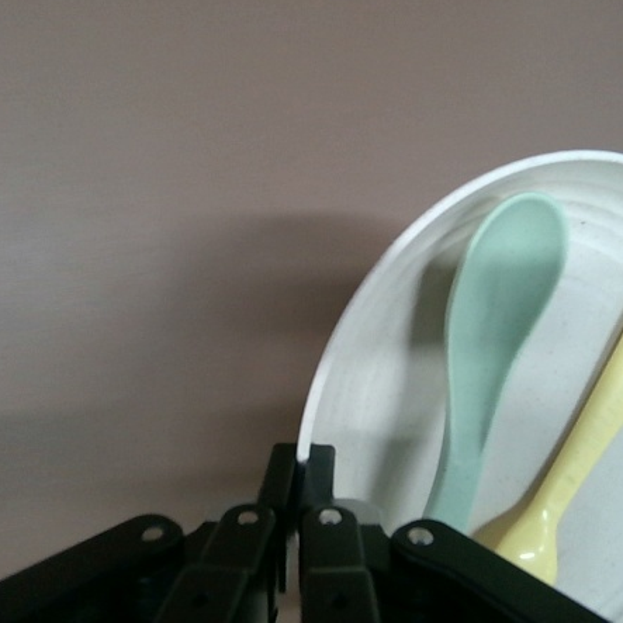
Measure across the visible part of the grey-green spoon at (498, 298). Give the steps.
Physical size ≈ 9.5 cm
Endpoints: (437, 467), (538, 193)
Size in pixels = √((538 − 437)² + (467 − 193)²) = 292 px
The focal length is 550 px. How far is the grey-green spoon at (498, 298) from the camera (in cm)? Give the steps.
Depth = focal length × physical size ÷ size in pixels = 550 × 9.5 ÷ 292 = 17.9 cm
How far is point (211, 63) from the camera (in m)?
0.27
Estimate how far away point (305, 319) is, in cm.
28.3
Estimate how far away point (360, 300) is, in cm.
15.0
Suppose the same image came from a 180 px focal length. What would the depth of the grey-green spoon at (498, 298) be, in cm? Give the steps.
Depth = focal length × physical size ÷ size in pixels = 180 × 9.5 ÷ 292 = 5.9 cm
